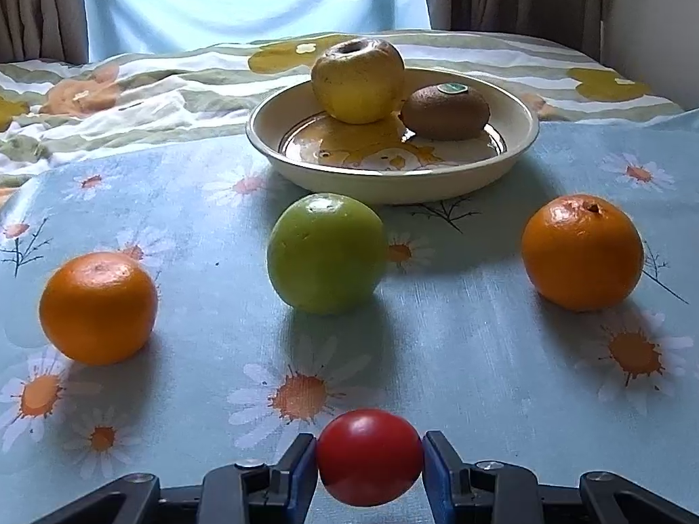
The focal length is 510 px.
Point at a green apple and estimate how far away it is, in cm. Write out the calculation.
Position in the image: (327, 254)
Edges: (266, 254), (388, 254)
Span in the image = 388 − 266 = 122 px
Physical span ≈ 5.3 cm
Distance from the camera = focal length × physical span ÷ span in the image = 510 × 5.3 ÷ 122 = 22.2 cm
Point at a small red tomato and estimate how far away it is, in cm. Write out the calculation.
Position in the image: (369, 458)
Edges: (358, 410), (382, 504)
Span in the image = √((382 − 358)² + (504 − 410)²) = 97 px
Physical span ≈ 2.8 cm
Distance from the camera = focal length × physical span ÷ span in the image = 510 × 2.8 ÷ 97 = 14.7 cm
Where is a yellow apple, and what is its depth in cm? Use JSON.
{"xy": [357, 77], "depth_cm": 32.4}
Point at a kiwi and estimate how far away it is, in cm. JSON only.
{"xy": [445, 113], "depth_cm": 32.6}
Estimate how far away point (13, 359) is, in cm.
22.3
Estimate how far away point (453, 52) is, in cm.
104.5
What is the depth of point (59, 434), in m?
0.192
